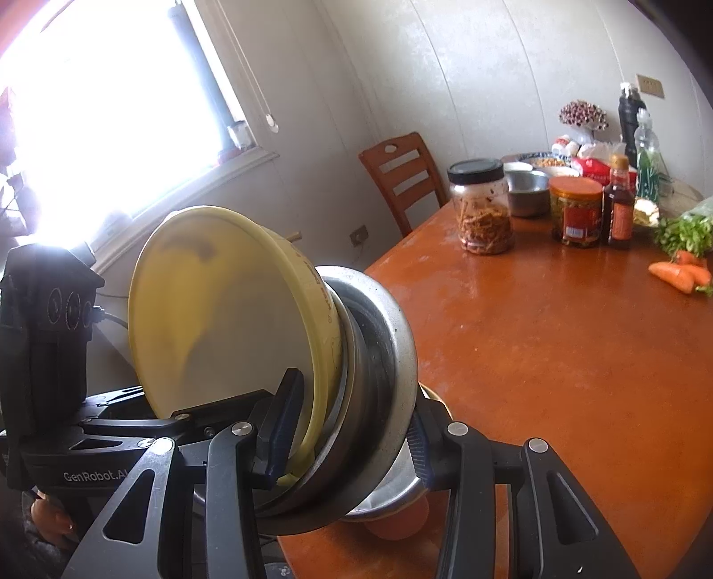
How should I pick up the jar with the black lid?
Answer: Grip it firmly around its body and keep it upright rather than lifting it by the lid.
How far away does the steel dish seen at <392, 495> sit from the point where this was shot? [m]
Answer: 0.156
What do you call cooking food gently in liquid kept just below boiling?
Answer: Simmering
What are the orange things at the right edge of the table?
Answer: Carrots
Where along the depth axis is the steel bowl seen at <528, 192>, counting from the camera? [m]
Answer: 0.391
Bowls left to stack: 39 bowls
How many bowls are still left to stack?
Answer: There are 39 bowls left to stack.
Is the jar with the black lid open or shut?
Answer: Shut
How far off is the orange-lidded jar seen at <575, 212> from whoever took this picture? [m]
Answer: 0.297
